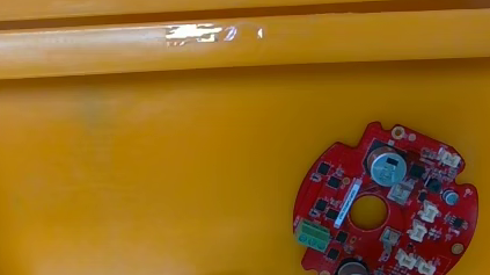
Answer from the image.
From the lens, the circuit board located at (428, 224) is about 22.9 cm away.
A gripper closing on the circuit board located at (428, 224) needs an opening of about 9.1 cm.
